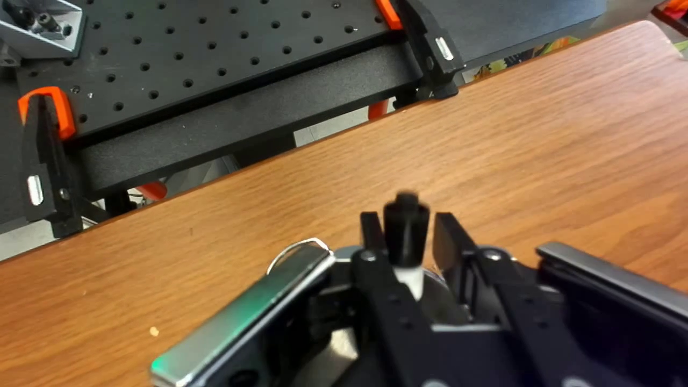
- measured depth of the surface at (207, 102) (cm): 29.3
